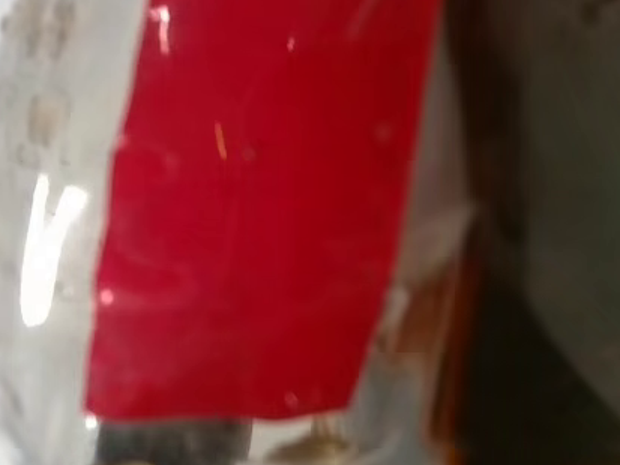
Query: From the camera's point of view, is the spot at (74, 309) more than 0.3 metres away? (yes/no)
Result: no
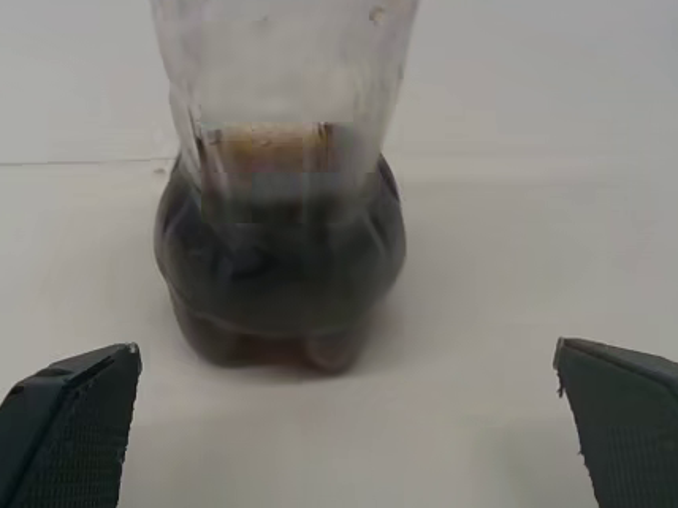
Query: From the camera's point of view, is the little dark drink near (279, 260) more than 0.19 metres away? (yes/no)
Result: no
